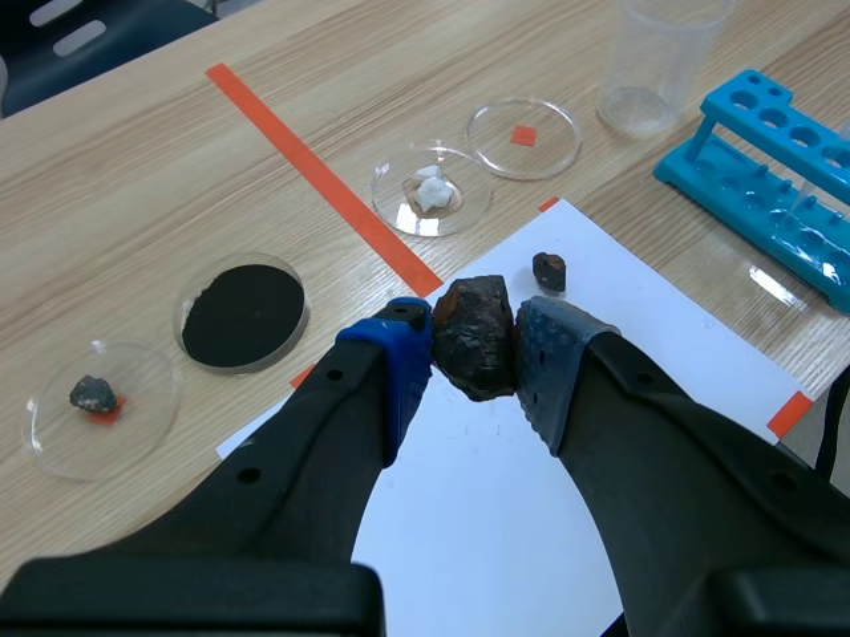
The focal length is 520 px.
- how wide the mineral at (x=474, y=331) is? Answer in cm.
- roughly 2.2cm
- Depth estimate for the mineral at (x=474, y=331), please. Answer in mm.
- roughly 139mm
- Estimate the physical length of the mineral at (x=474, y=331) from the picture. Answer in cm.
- roughly 3.4cm
